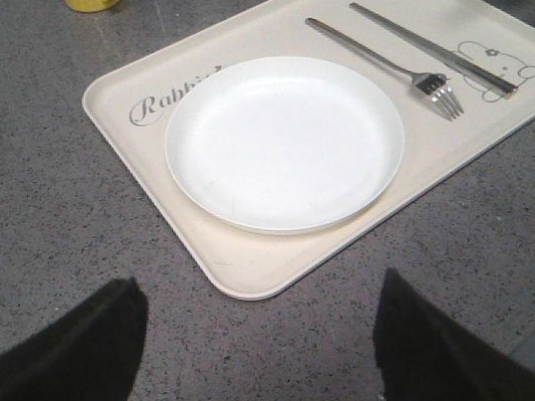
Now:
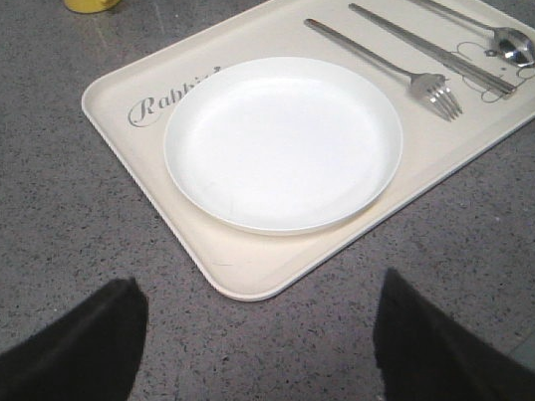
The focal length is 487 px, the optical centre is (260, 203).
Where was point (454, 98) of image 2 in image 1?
[456, 97]
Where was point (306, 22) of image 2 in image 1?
[307, 21]
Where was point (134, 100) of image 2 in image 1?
[136, 100]
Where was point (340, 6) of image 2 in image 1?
[341, 5]
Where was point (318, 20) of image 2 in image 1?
[319, 19]
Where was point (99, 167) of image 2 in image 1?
[100, 166]
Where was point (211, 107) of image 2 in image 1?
[212, 107]
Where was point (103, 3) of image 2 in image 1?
[104, 2]
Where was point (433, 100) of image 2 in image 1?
[435, 99]
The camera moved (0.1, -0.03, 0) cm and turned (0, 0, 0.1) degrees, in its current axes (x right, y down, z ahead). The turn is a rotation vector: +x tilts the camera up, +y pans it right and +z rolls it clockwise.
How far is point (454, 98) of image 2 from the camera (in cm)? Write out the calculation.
Match in image 1: (456, 97)
Lens distortion: small
With the camera's turn undone = (456, 97) rotated by (0, 0, -0.1) degrees = (456, 97)
Parallax in x = 456 - 454 = 2 px, too small to triangulate
Estimated depth: about 41.9 cm
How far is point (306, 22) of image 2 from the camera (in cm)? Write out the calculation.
Match in image 1: (307, 21)
Lens distortion: small
With the camera's turn undone = (307, 21) rotated by (0, 0, -0.1) degrees = (307, 21)
Parallax in x = 307 - 306 = 1 px, too small to triangulate
Estimated depth: about 49.0 cm
